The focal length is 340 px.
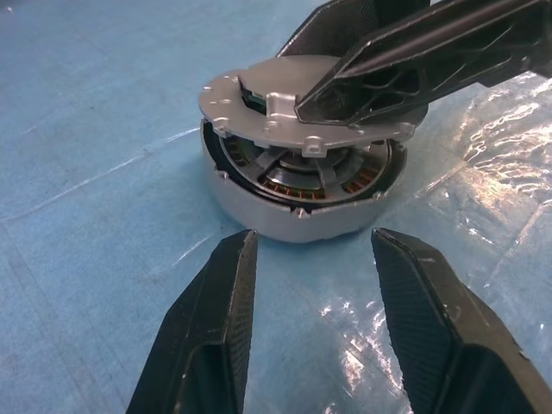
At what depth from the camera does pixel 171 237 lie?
0.159 metres

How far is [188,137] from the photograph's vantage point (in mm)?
200

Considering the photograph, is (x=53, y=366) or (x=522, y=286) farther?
(x=522, y=286)

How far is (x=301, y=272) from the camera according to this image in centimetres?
14.9

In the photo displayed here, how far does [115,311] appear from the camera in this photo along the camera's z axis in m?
0.138

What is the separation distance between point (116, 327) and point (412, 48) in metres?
0.141

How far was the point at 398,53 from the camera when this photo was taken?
0.088 m

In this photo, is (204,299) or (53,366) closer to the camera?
(204,299)

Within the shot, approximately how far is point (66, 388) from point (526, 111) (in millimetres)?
289

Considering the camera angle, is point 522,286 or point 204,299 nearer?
point 204,299

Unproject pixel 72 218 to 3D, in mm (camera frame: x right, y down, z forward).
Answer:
(-101, 5, 165)

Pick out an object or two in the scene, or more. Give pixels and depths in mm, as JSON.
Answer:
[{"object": "spoked rotor", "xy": [297, 168], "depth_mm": 132}, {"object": "motor housing", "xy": [259, 220], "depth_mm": 139}]

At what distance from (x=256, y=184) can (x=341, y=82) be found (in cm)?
5.1

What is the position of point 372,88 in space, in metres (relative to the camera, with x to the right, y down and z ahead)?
(0.026, -0.034, 0.094)

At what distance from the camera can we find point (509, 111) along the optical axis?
8.65 inches

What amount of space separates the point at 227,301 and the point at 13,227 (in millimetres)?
151

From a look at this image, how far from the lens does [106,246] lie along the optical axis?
15.6cm

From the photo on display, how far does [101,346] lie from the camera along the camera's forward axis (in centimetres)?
13.0
